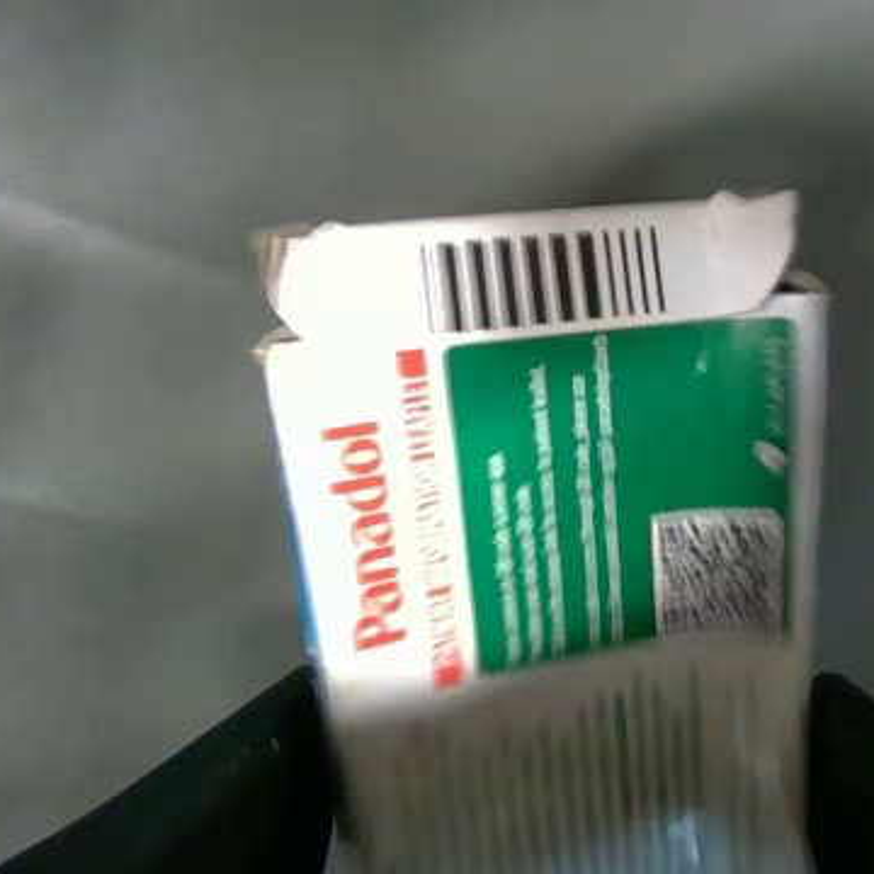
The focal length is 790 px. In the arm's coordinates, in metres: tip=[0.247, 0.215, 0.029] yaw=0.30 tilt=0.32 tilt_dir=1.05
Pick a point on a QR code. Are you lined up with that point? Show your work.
QR code: pixel (714, 545)
Going straight down, the gripper lands at: (549, 717)
Gap right in the image ≈ 0.011 m
Gap up in the image ≈ 0.028 m
Image right, in the arm's axes = (cos(yaw), sin(yaw)) = (cos(0.30), sin(0.30)) = (0.955, 0.296)
Image up, in the arm's axes = (-sin(yaw), cos(yaw)) = (-0.296, 0.955)
Move = gap right * image right + gap up * image up = 0.011 * (0.955, 0.296) + 0.028 * (-0.296, 0.955) = (0.002, 0.030) m
Goal = tip + move = (0.247, 0.215) + (0.002, 0.030) = (0.249, 0.245) m
Length of the move = sqrt(0.002^2 + 0.030^2) = 0.030 m
Lined up (within 0.02 m)? 0.030 >= 0.02, so no
